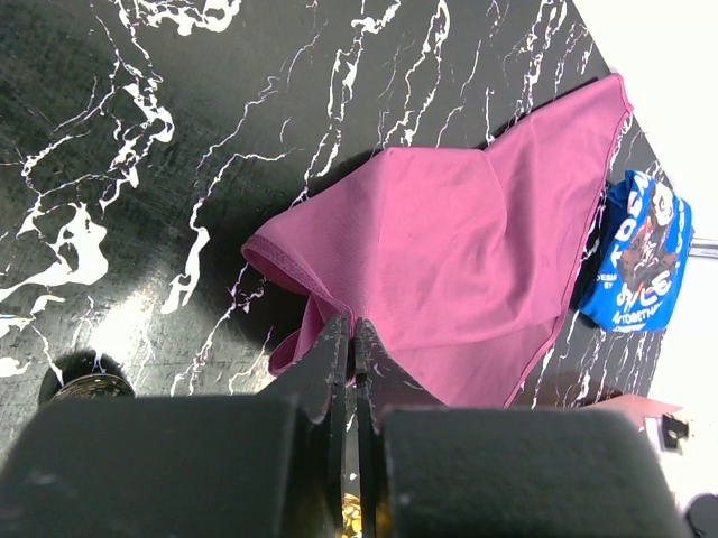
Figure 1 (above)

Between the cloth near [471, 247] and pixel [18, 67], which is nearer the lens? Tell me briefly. Going with pixel [18, 67].
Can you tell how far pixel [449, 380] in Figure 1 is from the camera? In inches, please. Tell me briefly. Roughly 15.9 inches.
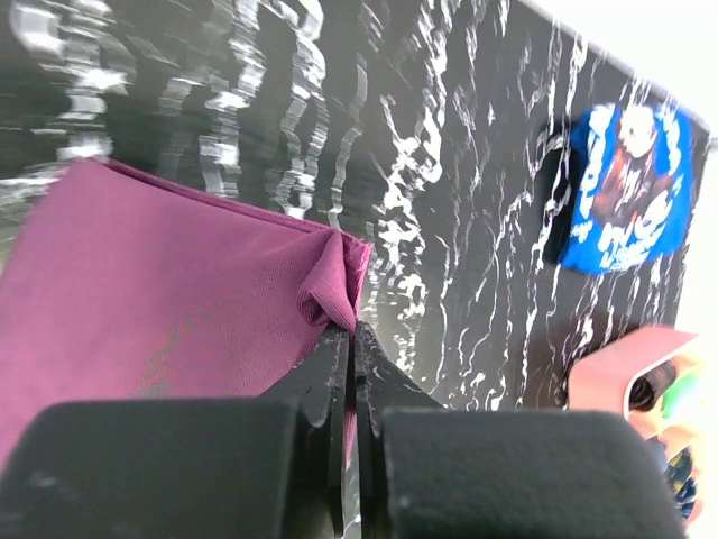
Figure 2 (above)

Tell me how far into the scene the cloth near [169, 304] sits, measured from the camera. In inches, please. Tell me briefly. 9.5 inches from the camera.
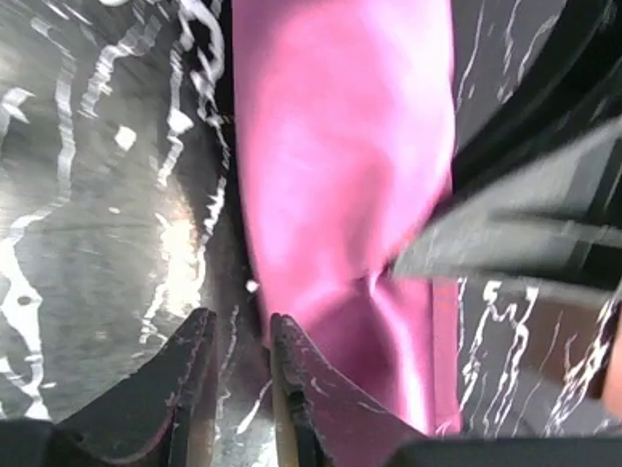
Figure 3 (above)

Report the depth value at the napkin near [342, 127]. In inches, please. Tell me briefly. Looks like 7.6 inches.
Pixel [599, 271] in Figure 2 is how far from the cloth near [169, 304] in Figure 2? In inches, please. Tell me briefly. Just about 20.6 inches.
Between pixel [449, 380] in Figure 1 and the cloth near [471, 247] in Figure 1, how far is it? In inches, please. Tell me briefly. About 4.9 inches apart.
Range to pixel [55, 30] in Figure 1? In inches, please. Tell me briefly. Approximately 7.7 inches.
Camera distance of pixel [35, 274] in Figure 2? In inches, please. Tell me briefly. 9.9 inches, roughly.
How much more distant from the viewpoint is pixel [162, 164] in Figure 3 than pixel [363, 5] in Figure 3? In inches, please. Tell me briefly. Something like 1.9 inches.
